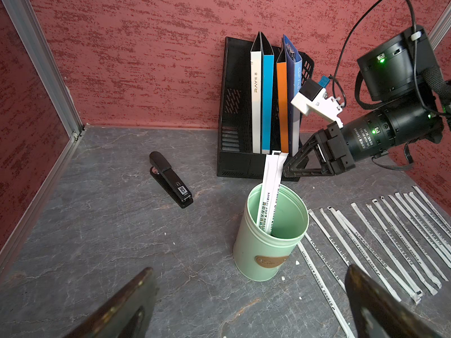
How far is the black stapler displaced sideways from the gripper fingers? Left by 20.0 cm
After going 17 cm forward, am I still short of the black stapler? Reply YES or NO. YES
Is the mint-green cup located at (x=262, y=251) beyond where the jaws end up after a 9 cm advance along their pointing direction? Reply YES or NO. YES
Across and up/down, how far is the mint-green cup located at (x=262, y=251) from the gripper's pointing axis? Right by 2.0 cm; down by 16.2 cm
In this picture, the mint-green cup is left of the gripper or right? Right
